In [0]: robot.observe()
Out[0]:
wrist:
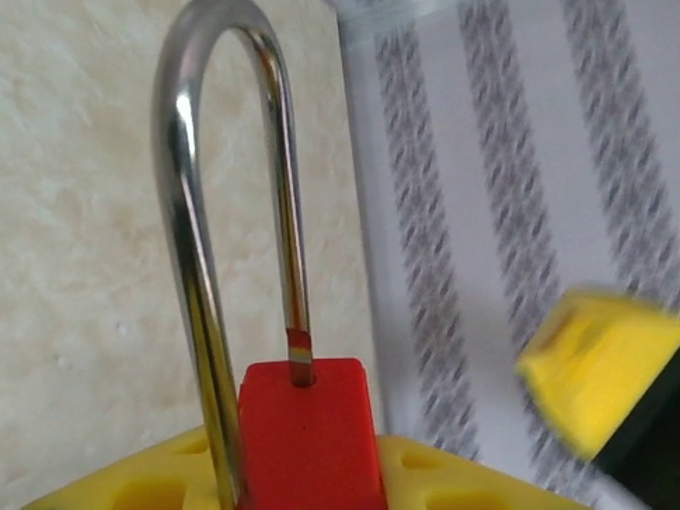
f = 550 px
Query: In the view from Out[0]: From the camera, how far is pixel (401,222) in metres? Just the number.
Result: 0.823
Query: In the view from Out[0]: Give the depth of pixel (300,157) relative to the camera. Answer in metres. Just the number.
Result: 0.648
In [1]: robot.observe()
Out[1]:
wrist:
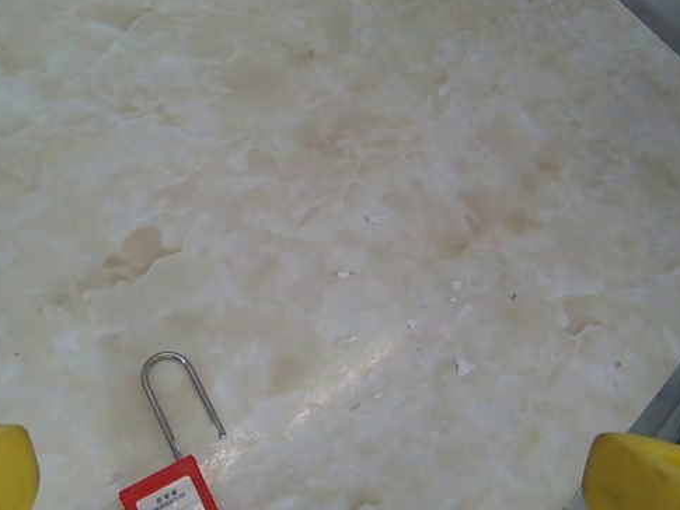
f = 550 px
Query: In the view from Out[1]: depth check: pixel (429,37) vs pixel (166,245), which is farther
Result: pixel (429,37)
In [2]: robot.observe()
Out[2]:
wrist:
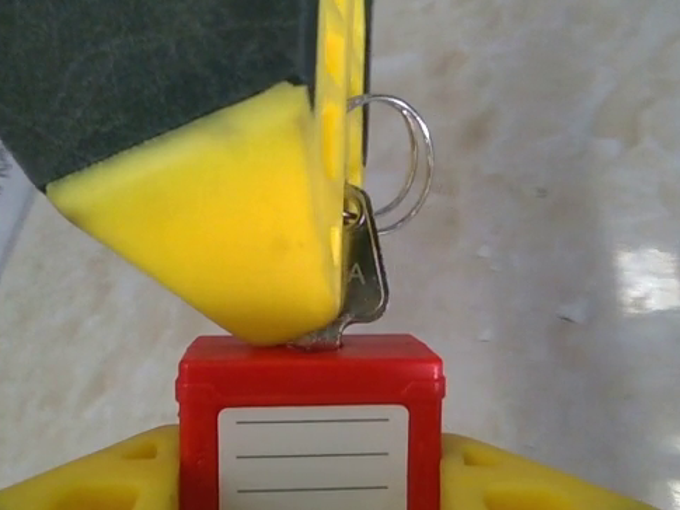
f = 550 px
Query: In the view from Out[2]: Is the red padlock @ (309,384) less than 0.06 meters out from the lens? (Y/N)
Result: N.
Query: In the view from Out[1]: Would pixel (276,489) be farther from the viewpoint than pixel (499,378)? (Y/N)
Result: N.
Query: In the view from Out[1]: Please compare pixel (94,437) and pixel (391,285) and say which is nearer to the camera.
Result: pixel (94,437)
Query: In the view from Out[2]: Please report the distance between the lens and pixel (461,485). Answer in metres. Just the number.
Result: 0.072
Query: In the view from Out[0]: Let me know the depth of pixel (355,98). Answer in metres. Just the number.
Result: 0.872
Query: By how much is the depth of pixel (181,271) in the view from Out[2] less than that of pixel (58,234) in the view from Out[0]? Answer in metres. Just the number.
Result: 0.256
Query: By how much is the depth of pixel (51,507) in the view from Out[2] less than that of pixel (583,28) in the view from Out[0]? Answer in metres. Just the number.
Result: 0.678
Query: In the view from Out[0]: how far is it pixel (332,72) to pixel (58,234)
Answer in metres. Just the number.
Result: 0.554
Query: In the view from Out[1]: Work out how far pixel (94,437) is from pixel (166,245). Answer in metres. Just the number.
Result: 0.117
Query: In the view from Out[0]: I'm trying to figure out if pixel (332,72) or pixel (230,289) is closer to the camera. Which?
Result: pixel (230,289)
